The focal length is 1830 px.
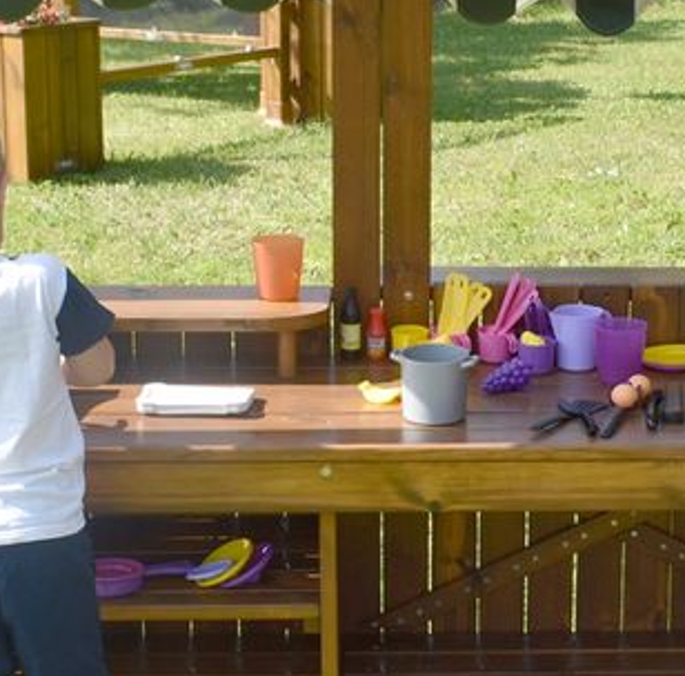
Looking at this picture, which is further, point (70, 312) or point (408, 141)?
point (408, 141)

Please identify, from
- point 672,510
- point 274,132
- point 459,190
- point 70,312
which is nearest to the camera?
point 70,312

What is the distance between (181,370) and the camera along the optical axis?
492 cm

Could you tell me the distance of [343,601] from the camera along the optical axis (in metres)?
5.02

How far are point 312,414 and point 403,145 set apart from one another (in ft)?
2.76

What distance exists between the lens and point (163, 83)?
48.8 ft

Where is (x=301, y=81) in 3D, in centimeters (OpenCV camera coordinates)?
(-28, -178, 1267)

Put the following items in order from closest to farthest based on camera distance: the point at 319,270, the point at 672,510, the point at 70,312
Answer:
the point at 70,312, the point at 672,510, the point at 319,270

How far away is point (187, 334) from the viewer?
16.3 ft

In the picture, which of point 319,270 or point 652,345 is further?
point 319,270

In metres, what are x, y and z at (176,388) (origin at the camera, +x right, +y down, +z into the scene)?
(-0.41, 0.12, 4.50)

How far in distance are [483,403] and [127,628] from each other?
1215 mm

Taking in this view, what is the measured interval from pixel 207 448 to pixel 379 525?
0.96m

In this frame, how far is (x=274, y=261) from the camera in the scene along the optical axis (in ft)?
15.5

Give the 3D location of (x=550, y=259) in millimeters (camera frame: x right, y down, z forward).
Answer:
(1028, -390, 8991)

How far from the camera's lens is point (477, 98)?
45.1 ft

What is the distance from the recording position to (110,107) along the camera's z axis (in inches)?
544

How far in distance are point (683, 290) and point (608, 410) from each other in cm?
75

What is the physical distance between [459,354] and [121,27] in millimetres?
9543

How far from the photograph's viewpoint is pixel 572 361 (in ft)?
15.7

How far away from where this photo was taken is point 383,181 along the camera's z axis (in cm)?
483

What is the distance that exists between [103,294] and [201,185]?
5997 millimetres

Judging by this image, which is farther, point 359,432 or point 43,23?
point 43,23
